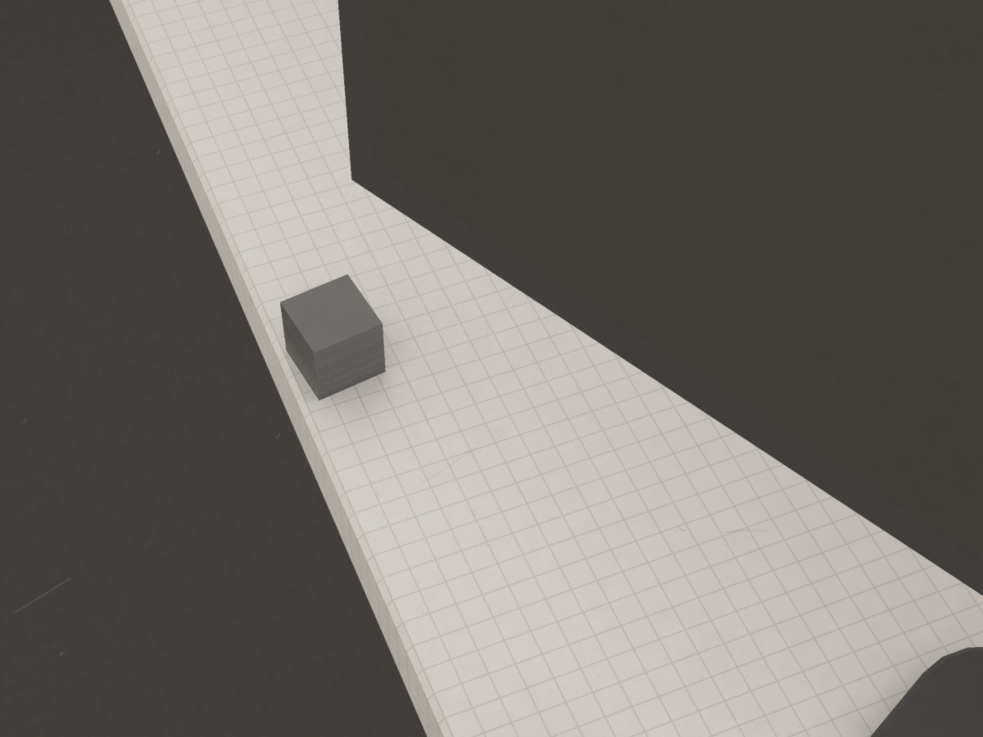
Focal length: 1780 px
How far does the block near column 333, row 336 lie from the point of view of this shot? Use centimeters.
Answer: 54.6 cm
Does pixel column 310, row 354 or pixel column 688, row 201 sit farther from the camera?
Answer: pixel column 310, row 354
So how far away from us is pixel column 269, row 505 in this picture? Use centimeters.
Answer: 138.5 cm
